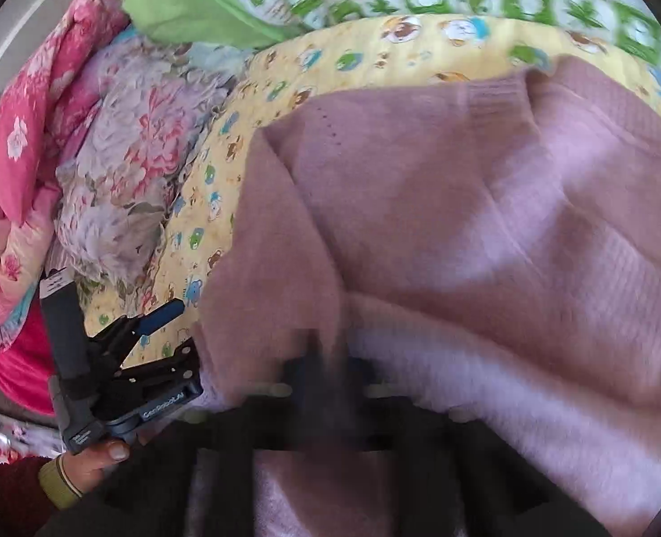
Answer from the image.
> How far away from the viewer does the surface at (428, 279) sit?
9.9 centimeters
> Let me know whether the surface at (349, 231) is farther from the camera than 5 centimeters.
yes
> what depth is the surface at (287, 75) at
21.2 centimeters
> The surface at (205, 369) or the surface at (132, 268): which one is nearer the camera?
the surface at (205, 369)
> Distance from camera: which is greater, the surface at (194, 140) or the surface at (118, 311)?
the surface at (118, 311)
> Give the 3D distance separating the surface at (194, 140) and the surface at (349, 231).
32.5 centimeters
